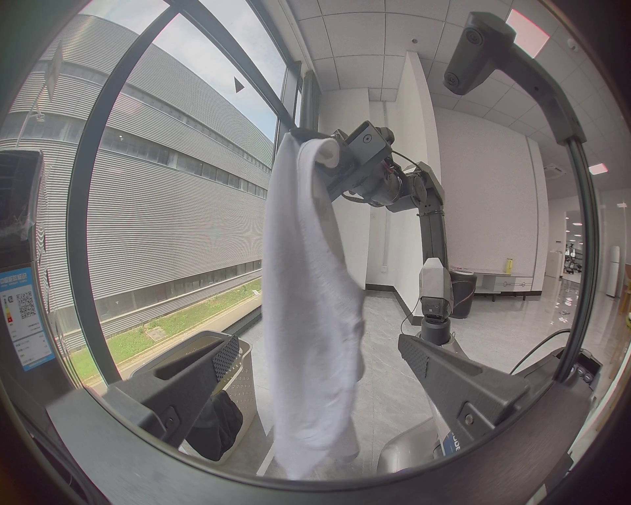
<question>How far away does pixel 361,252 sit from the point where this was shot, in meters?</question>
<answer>approx. 1.977m</answer>
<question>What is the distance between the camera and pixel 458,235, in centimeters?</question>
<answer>approx. 176.9cm</answer>
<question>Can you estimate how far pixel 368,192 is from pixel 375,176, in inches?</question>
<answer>approx. 1.0in</answer>
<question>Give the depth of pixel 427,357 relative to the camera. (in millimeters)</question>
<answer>approx. 66mm</answer>
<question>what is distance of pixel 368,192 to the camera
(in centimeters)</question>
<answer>approx. 22.3cm</answer>
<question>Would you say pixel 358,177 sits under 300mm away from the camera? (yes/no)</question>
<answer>yes</answer>
